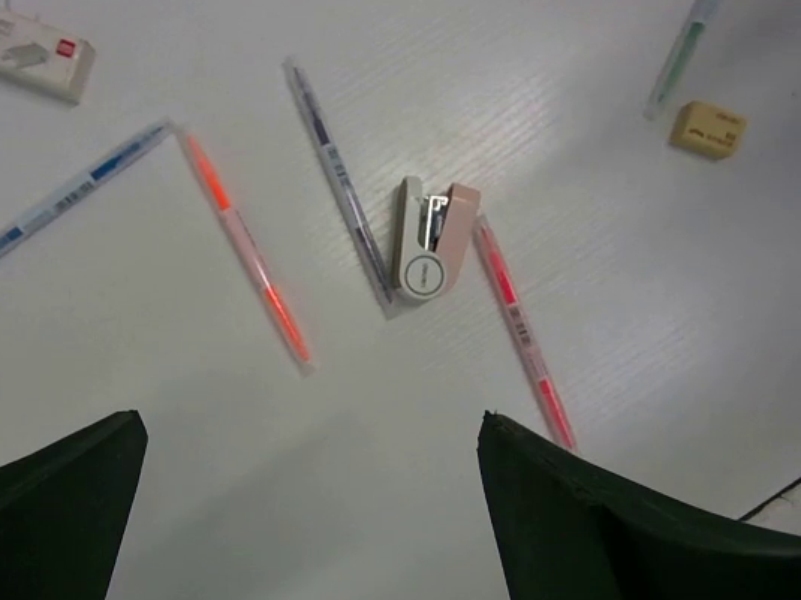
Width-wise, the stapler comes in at 3.8 cm.
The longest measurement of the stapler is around 5.8 cm.
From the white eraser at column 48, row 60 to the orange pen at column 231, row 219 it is 12.1 cm.
